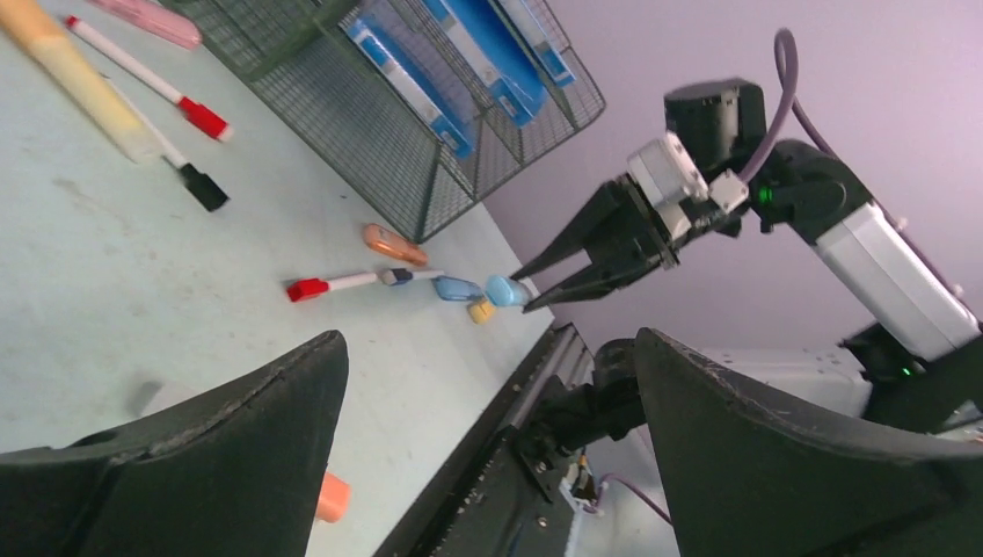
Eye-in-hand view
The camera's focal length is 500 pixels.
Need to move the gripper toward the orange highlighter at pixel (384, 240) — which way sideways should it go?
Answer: left
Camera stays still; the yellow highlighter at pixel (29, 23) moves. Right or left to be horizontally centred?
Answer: right
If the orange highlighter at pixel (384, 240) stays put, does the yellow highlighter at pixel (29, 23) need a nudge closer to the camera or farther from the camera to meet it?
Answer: farther
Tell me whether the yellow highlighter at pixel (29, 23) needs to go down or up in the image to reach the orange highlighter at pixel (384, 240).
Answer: down
